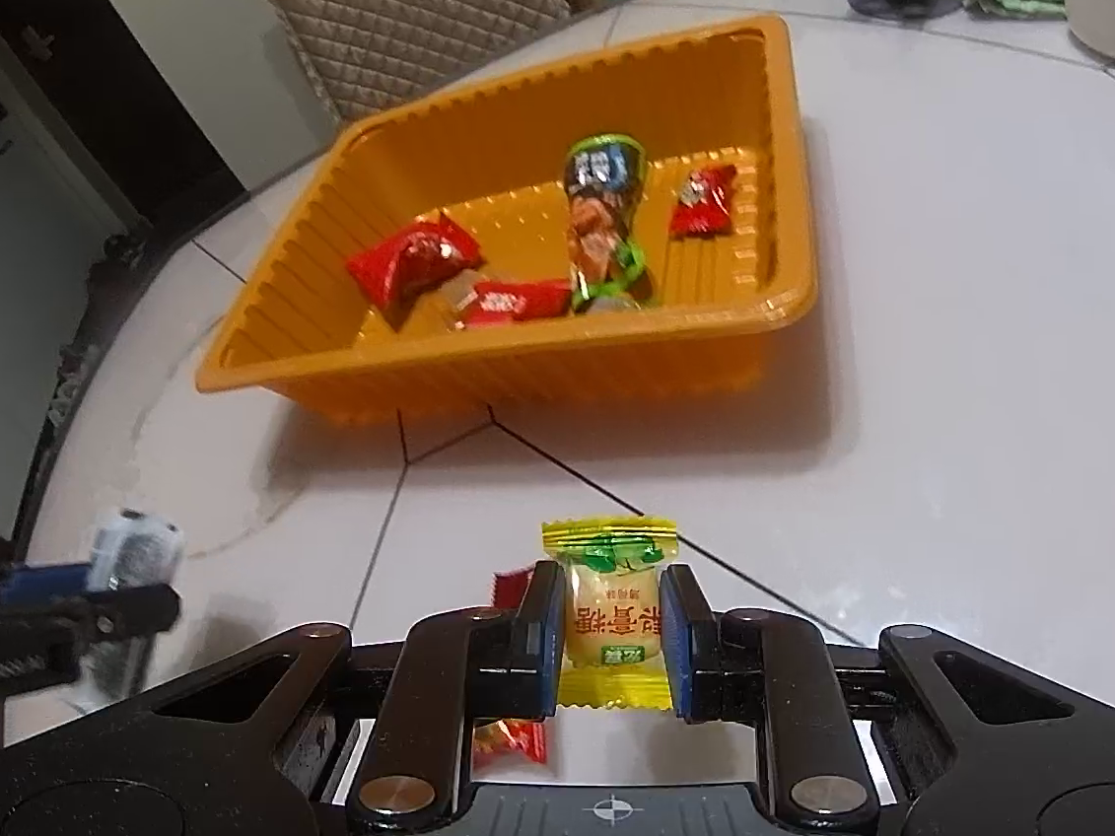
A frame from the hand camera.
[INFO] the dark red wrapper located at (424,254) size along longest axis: 6.4 cm
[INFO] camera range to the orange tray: 41.5 cm
